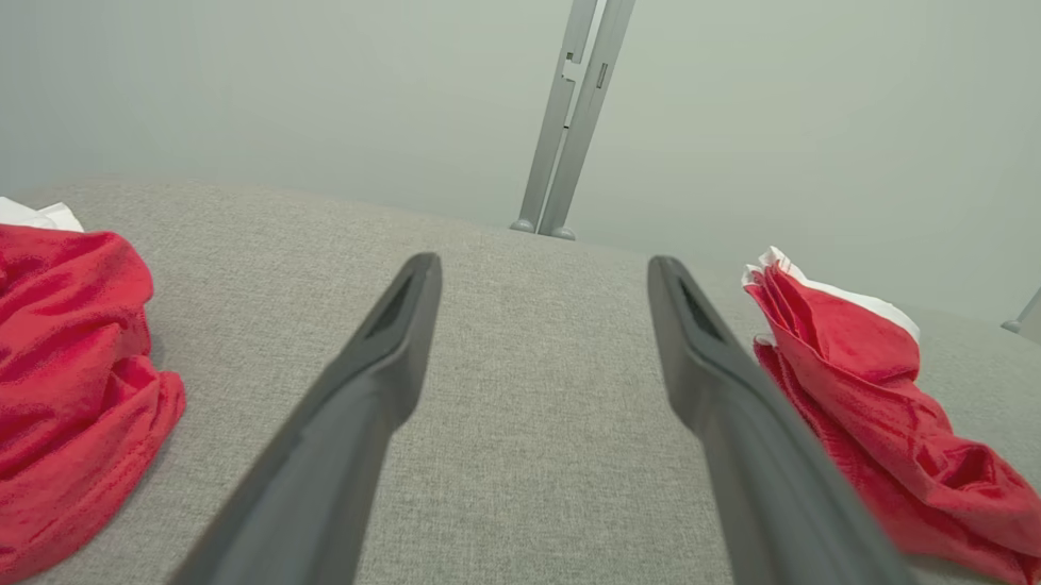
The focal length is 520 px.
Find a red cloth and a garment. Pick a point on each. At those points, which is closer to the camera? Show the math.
Red cloth: at (47, 411), depth ≈ 18.2 cm
Garment: at (960, 512), depth ≈ 23.3 cm
Compare the depths: 18.2 < 23.3
Answer: red cloth
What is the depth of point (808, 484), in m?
0.06
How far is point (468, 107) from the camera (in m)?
0.75
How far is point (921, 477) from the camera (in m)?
0.23
